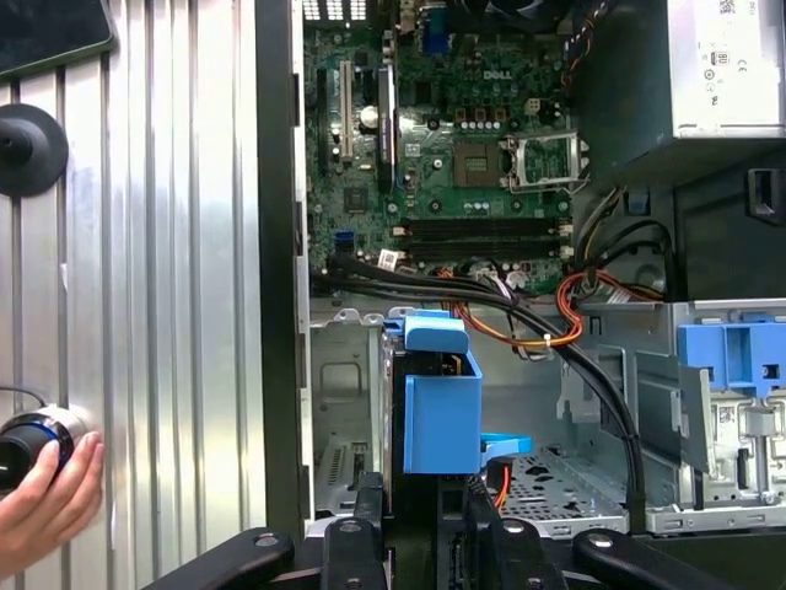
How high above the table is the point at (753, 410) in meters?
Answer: Roughly 0.162 m
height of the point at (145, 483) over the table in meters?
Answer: Roughly 0.000 m
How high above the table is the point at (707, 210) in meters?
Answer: Roughly 0.052 m
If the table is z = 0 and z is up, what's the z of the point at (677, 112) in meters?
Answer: Roughly 0.156 m
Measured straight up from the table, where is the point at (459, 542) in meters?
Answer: Roughly 0.326 m
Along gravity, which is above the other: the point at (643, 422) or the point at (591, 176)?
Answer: The point at (643, 422)
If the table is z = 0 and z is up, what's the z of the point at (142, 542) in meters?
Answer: Roughly 0.000 m
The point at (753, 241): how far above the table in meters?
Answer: Roughly 0.106 m
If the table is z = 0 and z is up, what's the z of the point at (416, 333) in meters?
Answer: Roughly 0.329 m
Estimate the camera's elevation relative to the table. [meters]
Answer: Roughly 0.449 m
